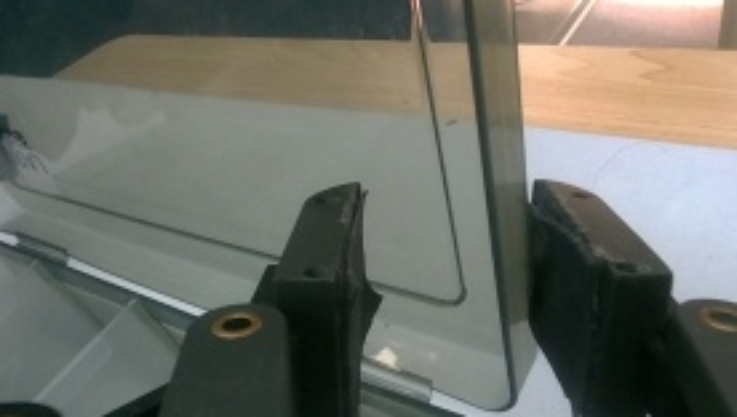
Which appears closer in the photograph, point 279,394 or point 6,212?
point 279,394

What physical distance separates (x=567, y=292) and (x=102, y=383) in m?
0.118

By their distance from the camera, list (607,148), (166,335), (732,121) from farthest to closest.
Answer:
(732,121)
(607,148)
(166,335)

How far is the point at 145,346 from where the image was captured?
15.4 cm

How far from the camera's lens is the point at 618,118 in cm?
25.0

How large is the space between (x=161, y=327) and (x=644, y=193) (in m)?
0.151

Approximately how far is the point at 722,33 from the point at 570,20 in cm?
48.0

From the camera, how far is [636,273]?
7.0cm

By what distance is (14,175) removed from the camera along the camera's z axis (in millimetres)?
198

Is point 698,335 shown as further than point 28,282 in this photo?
No

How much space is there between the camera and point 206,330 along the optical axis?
0.229ft

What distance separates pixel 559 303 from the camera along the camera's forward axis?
0.086 m

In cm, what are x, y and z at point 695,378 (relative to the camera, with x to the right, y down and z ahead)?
(3.6, 1.9, 6.1)

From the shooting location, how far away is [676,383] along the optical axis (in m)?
0.066

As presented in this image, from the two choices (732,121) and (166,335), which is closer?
(166,335)

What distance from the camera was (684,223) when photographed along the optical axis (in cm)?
16.8

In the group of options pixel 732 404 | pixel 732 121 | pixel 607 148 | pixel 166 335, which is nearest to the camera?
pixel 732 404

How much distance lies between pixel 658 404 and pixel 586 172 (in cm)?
13.8

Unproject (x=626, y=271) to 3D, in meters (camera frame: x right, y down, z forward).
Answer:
(0.033, 0.008, 0.071)

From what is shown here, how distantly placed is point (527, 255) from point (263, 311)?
0.153 feet

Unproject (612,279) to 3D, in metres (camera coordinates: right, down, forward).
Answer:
(0.031, 0.009, 0.070)

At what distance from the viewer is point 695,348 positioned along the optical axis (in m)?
0.063

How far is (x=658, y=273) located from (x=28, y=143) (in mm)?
180
